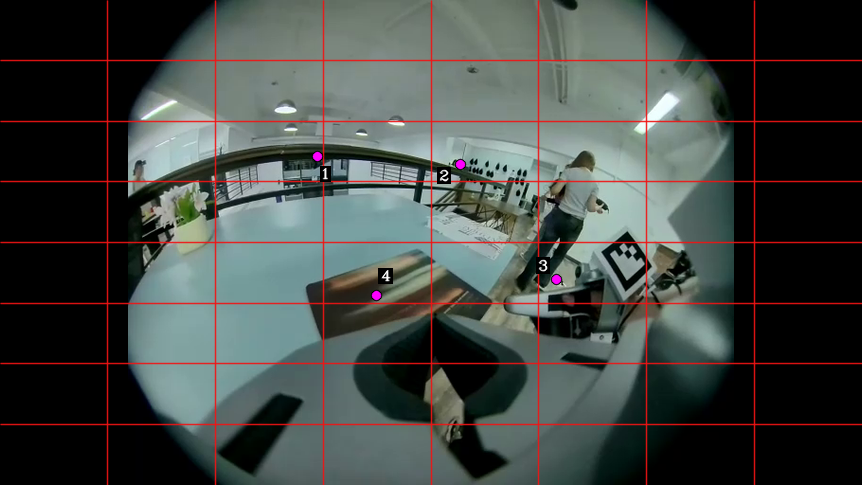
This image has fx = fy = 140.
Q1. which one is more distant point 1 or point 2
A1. point 2

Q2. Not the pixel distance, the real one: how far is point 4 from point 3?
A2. 260.6cm

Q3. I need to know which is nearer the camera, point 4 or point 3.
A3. point 4

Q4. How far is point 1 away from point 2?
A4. 571.4cm

